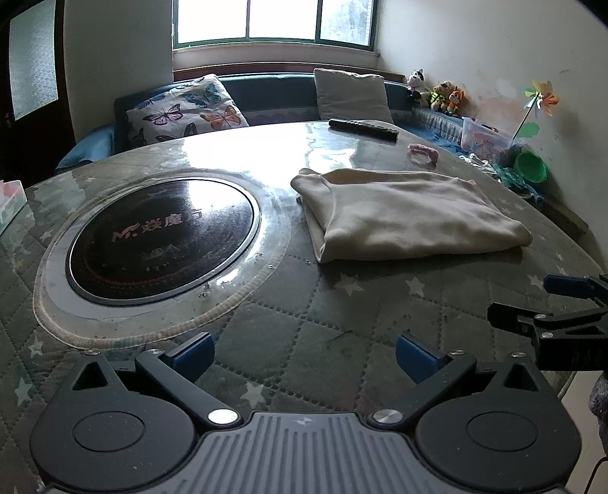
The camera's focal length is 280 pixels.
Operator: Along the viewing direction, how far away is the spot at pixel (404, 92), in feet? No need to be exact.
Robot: approx. 6 feet
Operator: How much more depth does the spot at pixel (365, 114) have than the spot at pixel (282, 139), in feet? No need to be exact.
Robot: approx. 4 feet
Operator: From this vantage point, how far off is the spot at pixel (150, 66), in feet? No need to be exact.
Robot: approx. 4 feet
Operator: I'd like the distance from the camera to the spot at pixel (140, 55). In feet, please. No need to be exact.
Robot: approx. 4 feet
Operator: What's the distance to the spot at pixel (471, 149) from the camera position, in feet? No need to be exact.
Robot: approx. 5 feet
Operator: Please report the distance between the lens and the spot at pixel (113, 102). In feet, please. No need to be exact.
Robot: approx. 4 feet
